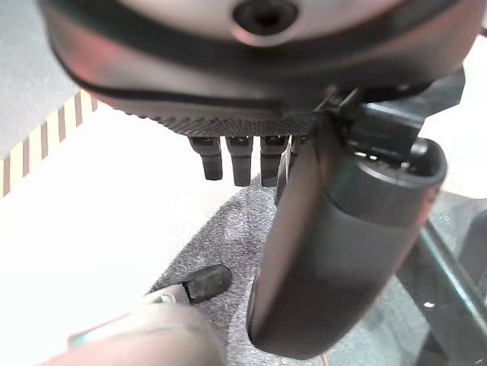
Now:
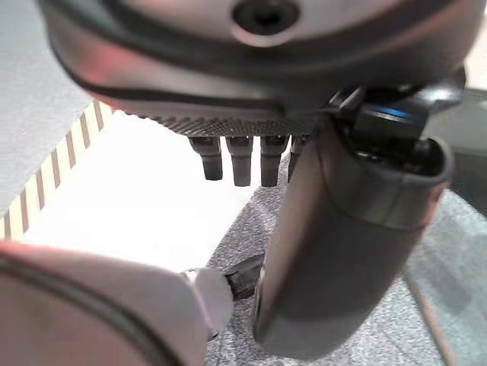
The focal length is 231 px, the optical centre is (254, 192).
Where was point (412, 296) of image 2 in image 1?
hidden
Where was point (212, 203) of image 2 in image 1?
[180, 213]
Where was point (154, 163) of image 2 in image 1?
[128, 167]
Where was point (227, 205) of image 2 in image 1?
[194, 216]
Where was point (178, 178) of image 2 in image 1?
[151, 184]
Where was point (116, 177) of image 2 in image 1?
[88, 174]
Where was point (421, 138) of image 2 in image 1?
on the gripper
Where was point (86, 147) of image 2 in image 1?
[61, 140]
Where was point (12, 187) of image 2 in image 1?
out of view
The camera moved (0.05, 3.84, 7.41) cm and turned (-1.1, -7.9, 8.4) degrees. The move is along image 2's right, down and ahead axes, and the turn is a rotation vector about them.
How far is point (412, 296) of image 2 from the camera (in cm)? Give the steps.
Match in image 1: hidden, so can't triangulate
Depth: about 50.3 cm
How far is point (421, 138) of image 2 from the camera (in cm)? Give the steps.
Match in image 1: it moves with the camera, so can't triangulate
Depth: about 6.6 cm
